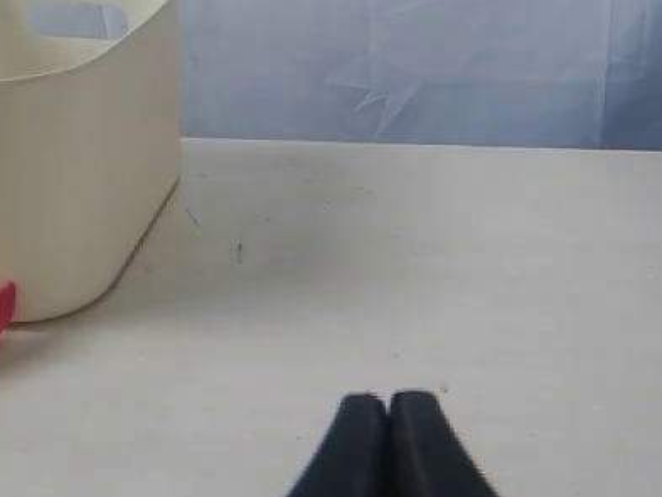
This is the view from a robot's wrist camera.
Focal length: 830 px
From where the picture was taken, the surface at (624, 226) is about 0.580 m away.
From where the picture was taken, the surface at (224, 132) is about 0.856 m away.
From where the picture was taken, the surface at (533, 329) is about 0.476 m away.
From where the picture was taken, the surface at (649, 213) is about 0.600 m away.
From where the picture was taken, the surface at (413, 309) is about 0.493 m away.
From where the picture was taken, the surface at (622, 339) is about 0.468 m away.
